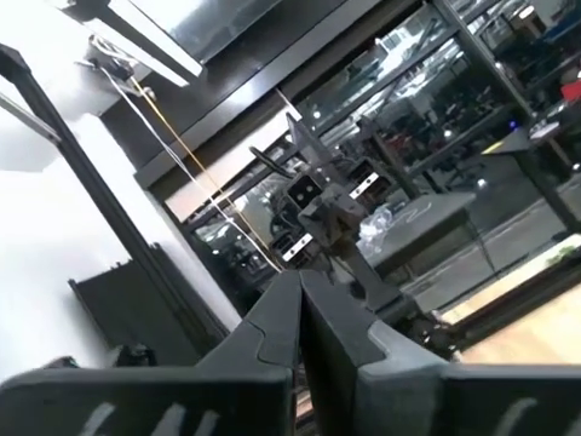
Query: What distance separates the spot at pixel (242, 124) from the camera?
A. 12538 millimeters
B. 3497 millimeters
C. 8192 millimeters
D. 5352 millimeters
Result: B. 3497 millimeters
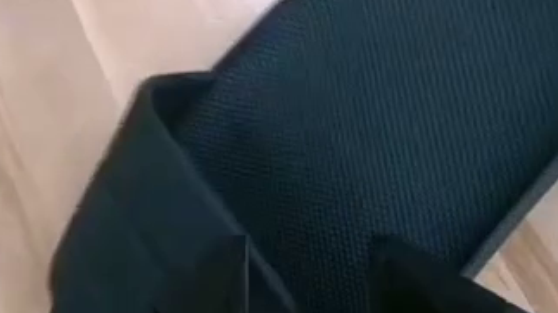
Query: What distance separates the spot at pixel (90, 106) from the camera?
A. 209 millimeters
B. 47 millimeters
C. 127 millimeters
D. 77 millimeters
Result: A. 209 millimeters
